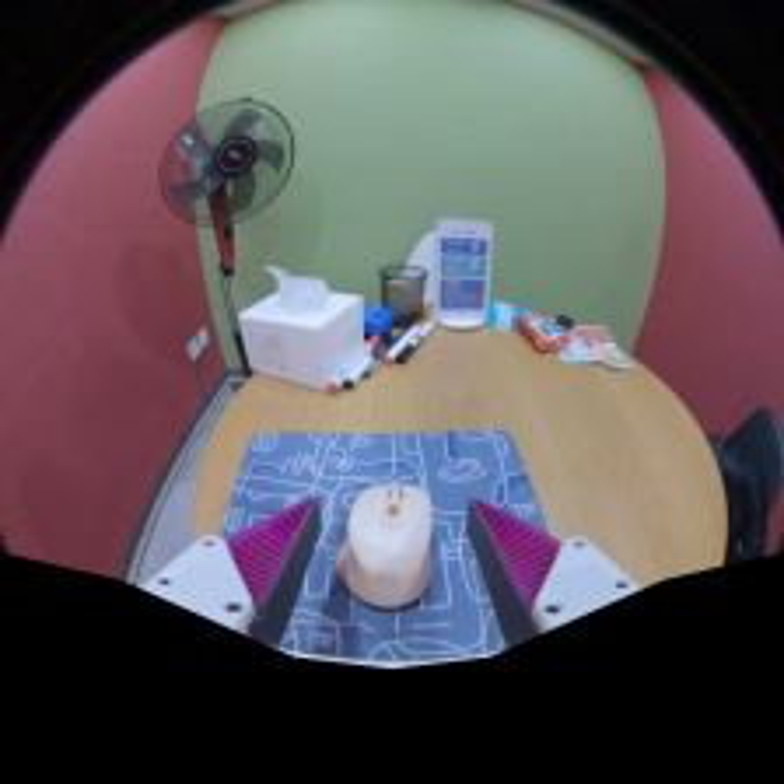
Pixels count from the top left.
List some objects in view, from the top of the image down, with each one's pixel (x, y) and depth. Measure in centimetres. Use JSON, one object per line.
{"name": "white display stand", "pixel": [463, 250], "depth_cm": 48.5}
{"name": "black mesh pen holder", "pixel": [404, 288], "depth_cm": 51.8}
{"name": "blue snack packet", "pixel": [498, 313], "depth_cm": 61.5}
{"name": "blue box", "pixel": [376, 320], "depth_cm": 49.3}
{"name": "red snack packet", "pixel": [540, 330], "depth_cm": 51.5}
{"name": "red snack packet", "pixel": [593, 334], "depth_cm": 55.5}
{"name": "white wall socket", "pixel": [201, 337], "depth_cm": 133.0}
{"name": "marker pen", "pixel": [404, 341], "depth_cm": 48.4}
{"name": "white tissue box", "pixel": [323, 344], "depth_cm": 36.6}
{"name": "marker pen", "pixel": [365, 362], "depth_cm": 43.4}
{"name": "marker pen", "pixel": [334, 383], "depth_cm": 39.5}
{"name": "white computer mouse", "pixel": [390, 533], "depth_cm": 19.8}
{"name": "blue mouse pad", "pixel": [456, 617], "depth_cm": 17.9}

